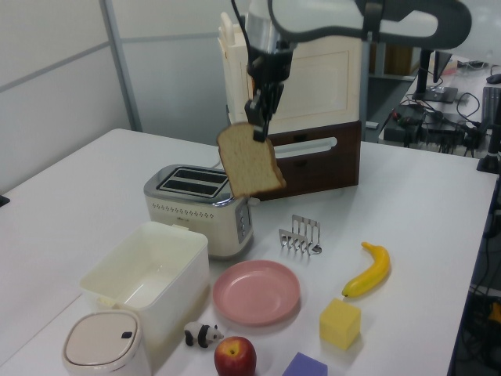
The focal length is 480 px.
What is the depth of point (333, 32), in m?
0.618
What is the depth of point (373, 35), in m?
0.599
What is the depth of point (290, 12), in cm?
61.7
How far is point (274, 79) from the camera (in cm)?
80.3
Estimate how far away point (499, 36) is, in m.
0.564
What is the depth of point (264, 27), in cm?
74.7
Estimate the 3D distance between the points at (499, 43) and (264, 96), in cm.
37.3
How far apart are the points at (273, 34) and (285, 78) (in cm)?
8.7
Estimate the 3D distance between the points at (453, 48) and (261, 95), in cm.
32.5
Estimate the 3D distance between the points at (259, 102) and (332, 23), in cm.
25.0
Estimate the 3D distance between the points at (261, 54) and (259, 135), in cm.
15.2
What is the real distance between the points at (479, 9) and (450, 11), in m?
0.035
